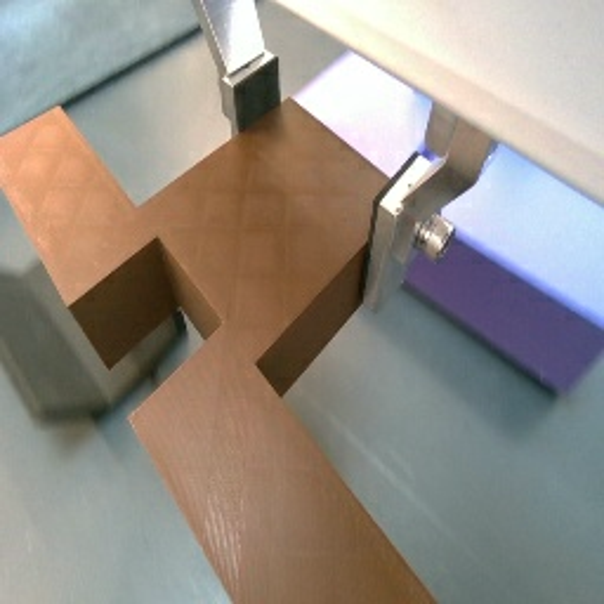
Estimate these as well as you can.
Distance from camera to the spot at [314, 480]: does it exceed 0.13 meters? Answer in JSON.
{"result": false}
Guess how far the spot at [154, 145] is from the lens. (in metres) Answer in JSON.
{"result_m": 0.351}
Determine whether the spot at [501, 88] is positioned at a distance of less than 0.026 meters from the camera. Answer in JSON.
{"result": false}
For this image, is the spot at [36, 305] less than 0.2 meters away from the camera? Answer in JSON.
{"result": false}
Checking: how far is the spot at [314, 253] from my camera right now? (in metres) Answer in JSON.
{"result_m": 0.120}
How far is the spot at [319, 385] from me, looking through this camera? (in metres) Answer in JSON.
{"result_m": 0.231}
Judge whether the spot at [317, 373] lies more than 0.4 meters away from the camera. Answer in JSON.
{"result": false}
